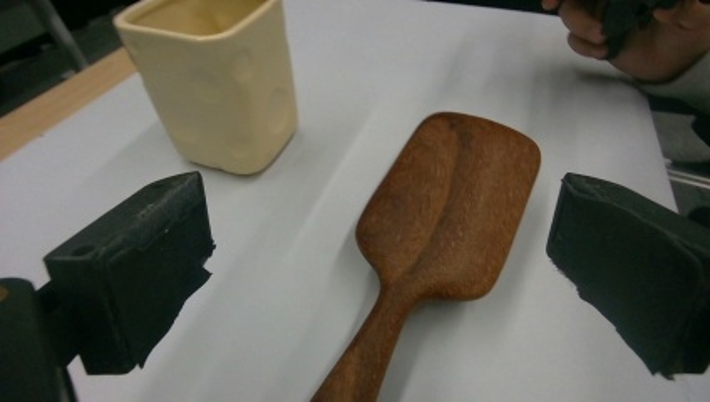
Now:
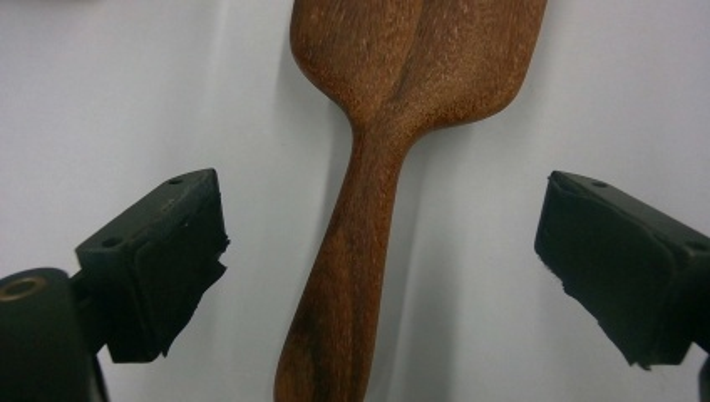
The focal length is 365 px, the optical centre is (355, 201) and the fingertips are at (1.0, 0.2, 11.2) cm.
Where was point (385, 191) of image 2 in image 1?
[393, 330]
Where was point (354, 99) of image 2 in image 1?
[385, 268]
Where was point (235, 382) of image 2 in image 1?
out of view
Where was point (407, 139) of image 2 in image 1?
[413, 300]
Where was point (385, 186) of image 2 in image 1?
[394, 326]
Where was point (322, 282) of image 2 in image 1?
[334, 381]
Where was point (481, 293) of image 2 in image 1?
out of view
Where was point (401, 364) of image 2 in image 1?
out of view
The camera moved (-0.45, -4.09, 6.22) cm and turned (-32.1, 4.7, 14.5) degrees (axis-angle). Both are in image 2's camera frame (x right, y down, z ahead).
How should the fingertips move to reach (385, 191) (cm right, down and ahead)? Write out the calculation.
Same point in image 1: (393, 330)
Lens distortion: small
With the camera's turn undone = (393, 330) rotated by (32.1, -4.7, -14.5) degrees = (366, 112)
Shift in y = 112 - 191 = -79 px
Pixels from centre = 112 - 201 = -89 px
Depth = (focal length * move down - pixels from centre * move ahead) / shift = (365 * (-4.09) - (-89) * 6.22) / (-79) = (-1492.85 - (-553.58)) / (-79) = -939.27 / (-79) = 11.9 cm
Right of the camera = (x - centre x) * depth / focal length = (385 - 355) * 11.9 / 365 = 1.0 cm
Down from the camera = (y - centre y) * depth / focal length = (191 - 201) * 11.9 / 365 = -0.3 cm
Offset = (right, down, depth) - fingertips = (1.0, -0.3, 11.9) - (1.0, 0.2, 11.2) = (0.0, -0.5, 0.7) cm
Would closing now pinch that exact spot? maybe
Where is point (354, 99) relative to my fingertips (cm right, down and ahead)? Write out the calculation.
Same point in image 1: (385, 268)
Lens distortion: small
With the camera's turn undone = (385, 268) rotated by (32.1, -4.7, -14.5) degrees = (345, 52)
Shift in y = 52 - 99 = -47 px
Pixels from centre = 52 - 201 = -149 px
Depth = (focal length * move down - pixels from centre * move ahead) / shift = (365 * (-4.09) - (-149) * 6.22) / (-47) = (-1492.85 - (-926.78)) / (-47) = -566.07 / (-47) = 12.0 cm
Right of the camera = (x - centre x) * depth / focal length = (354 - 355) * 12.0 / 365 = 0.0 cm
Down from the camera = (y - centre y) * depth / focal length = (99 - 201) * 12.0 / 365 = -3.4 cm
Offset = (right, down, depth) - fingertips = (0.0, -3.4, 12.0) - (1.0, 0.2, 11.2) = (-1.0, -3.6, 0.8) cm
Would closing now pinch that exact spot? no
